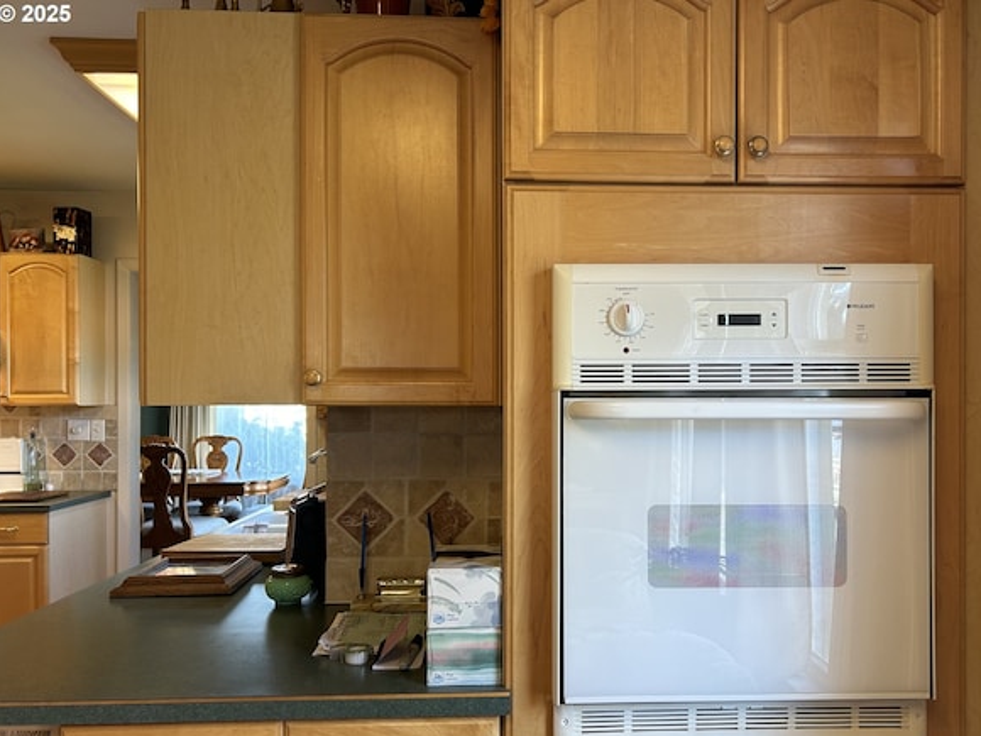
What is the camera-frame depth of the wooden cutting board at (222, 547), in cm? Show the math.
Edges: (162, 550), (286, 550)
Actual size across the view ≈ 38.5 cm
Size in the image = 286 − 162 = 124 px
Focal length ≈ 840 px
Distance from the camera = focal length × actual size ÷ size in the image = 840 × 38.5 ÷ 124 = 260.8 cm
